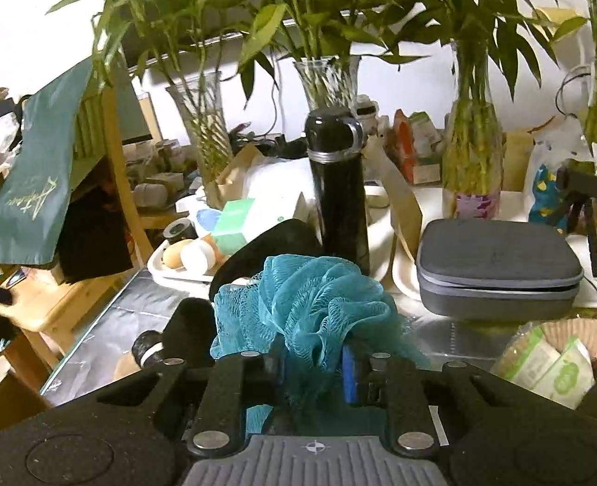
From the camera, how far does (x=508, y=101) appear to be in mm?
804

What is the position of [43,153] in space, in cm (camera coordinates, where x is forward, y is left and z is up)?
(74.2, 69.5, 25.0)

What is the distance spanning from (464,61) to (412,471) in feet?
1.763

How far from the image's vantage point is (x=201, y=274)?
55.4cm

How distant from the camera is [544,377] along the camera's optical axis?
0.261 meters

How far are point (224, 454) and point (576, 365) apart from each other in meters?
0.371

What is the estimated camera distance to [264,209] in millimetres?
532

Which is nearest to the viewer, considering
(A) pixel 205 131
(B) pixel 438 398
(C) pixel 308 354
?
(B) pixel 438 398

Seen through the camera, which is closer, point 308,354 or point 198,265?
point 308,354

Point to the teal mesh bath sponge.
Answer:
(306, 301)

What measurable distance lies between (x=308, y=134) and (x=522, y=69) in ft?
2.622

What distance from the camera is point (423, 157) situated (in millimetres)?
806

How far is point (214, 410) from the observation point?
65 millimetres

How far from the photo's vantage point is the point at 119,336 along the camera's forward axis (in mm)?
493

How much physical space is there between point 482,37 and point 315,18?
237 mm

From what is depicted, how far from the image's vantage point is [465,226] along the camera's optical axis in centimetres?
43.6

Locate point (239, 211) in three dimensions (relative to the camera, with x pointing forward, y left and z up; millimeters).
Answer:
(551, 94, 50)

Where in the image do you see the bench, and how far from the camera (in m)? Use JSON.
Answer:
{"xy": [101, 334], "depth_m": 0.505}
